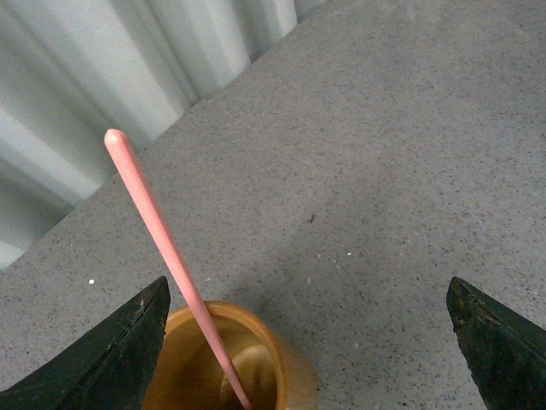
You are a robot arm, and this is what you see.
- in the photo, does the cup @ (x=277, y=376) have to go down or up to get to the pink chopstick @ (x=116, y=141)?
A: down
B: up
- B: up
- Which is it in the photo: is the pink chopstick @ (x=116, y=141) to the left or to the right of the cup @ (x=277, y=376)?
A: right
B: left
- B: left
